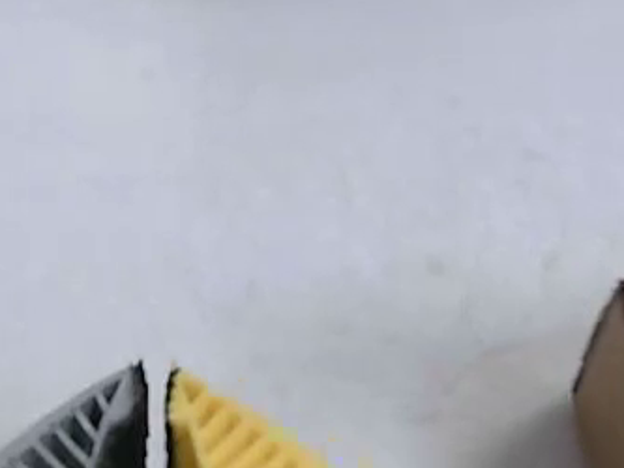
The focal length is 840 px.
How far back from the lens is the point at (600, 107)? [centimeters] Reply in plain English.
About 29.9 centimeters.

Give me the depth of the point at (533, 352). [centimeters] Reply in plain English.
Maybe 24.3 centimeters.

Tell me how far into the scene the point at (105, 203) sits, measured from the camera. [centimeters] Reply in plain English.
Roughly 29.3 centimeters from the viewpoint.

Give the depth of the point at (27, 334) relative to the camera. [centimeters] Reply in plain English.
25.9 centimeters from the camera.

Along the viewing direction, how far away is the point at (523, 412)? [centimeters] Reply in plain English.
Around 23.2 centimeters.

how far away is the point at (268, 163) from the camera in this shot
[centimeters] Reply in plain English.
Close to 29.8 centimeters.

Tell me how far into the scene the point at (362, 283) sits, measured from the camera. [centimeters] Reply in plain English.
Roughly 26.1 centimeters.

